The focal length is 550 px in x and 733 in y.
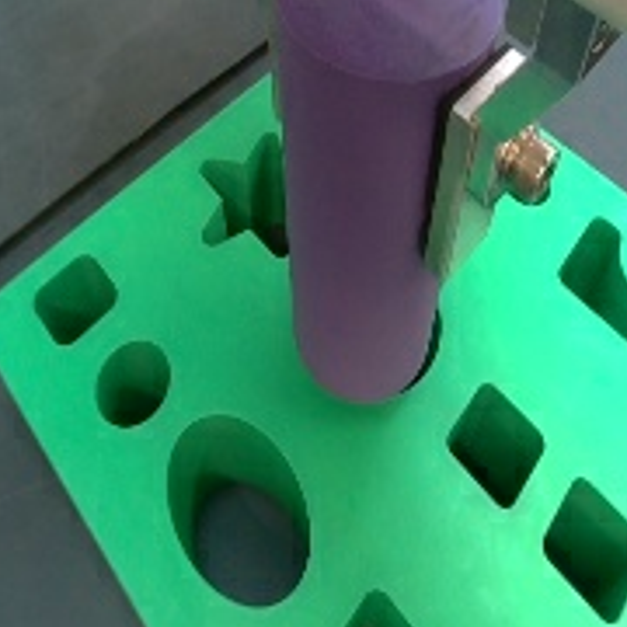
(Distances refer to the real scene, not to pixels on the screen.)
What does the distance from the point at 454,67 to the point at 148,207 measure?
16.5cm

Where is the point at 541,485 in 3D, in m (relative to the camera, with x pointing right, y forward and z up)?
(0.077, 0.183, -0.044)

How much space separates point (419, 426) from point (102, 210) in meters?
0.149

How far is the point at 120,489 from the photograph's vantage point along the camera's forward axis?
185mm

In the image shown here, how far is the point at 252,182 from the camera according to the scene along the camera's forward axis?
0.261 m

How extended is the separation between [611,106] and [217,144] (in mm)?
256

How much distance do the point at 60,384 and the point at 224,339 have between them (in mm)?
59

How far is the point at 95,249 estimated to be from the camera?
0.227 meters

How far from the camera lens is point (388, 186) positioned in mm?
120

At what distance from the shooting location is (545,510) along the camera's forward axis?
0.180 meters

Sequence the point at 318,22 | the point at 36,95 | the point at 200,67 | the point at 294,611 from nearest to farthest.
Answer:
the point at 318,22 → the point at 294,611 → the point at 36,95 → the point at 200,67

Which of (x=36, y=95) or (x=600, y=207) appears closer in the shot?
(x=600, y=207)

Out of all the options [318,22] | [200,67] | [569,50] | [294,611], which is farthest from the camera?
[200,67]

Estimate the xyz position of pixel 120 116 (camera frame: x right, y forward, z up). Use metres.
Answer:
(-0.109, 0.309, 0.084)

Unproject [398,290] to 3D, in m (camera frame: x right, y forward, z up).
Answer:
(0.023, 0.143, 0.005)

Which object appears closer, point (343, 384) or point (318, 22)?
point (318, 22)

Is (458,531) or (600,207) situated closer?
(458,531)

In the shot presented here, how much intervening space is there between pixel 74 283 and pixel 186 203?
0.170ft

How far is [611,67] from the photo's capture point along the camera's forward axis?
355 mm

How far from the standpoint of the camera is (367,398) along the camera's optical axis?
0.174 m

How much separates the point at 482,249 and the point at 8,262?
23.5cm

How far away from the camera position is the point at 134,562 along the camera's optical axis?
17.5cm

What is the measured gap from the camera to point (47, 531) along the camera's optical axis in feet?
0.749
